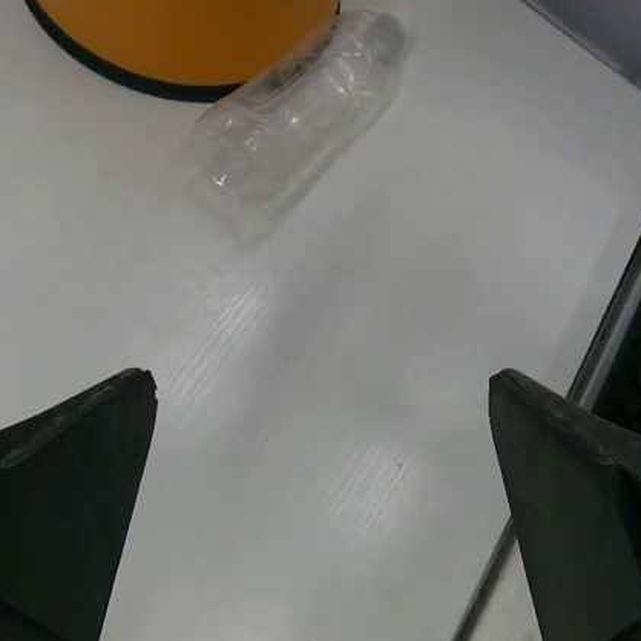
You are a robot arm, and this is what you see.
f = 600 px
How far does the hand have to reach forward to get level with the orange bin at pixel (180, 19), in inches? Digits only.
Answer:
10.8
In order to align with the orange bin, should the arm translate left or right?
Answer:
left
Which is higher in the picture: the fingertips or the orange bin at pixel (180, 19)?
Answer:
the orange bin at pixel (180, 19)
